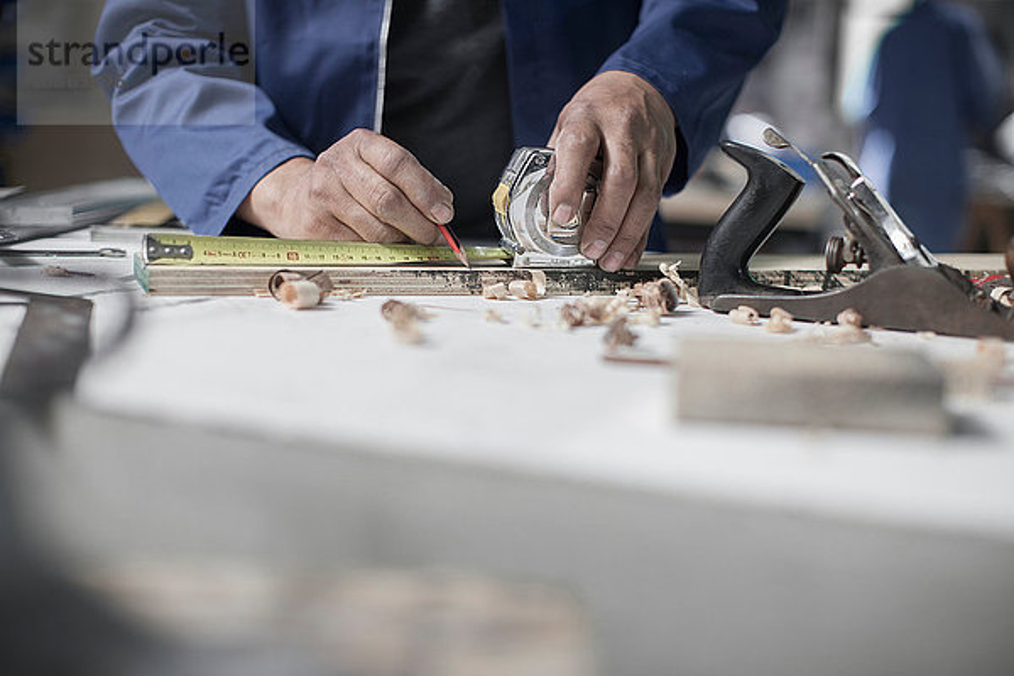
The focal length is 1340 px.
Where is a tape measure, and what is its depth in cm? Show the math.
Location: (299, 252)
Opposite edges: (144, 249), (512, 256)
Size in pixels = √((512 − 144)² + (256 − 249)²) = 368 px
True size ≈ 24.0 cm
Distance = focal length × true size ÷ size in pixels = 1340 × 24.0 ÷ 368 = 87.4 cm
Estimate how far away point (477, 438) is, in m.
0.597
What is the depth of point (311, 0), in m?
1.058
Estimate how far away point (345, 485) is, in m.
0.597
